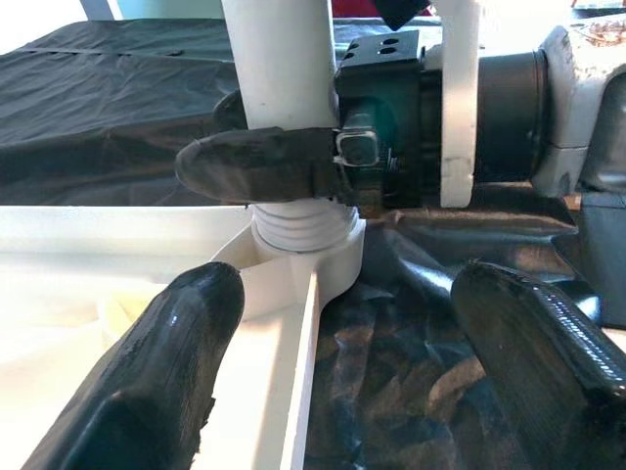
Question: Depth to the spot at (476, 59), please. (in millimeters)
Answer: 106 mm

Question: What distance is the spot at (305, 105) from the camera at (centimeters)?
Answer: 14.0 cm

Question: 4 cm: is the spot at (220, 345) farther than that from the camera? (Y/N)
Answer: Y

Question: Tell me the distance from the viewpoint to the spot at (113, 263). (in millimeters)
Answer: 240 mm

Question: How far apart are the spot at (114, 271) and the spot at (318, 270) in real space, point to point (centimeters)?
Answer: 12.6 cm

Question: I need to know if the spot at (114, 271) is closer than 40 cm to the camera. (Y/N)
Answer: Y

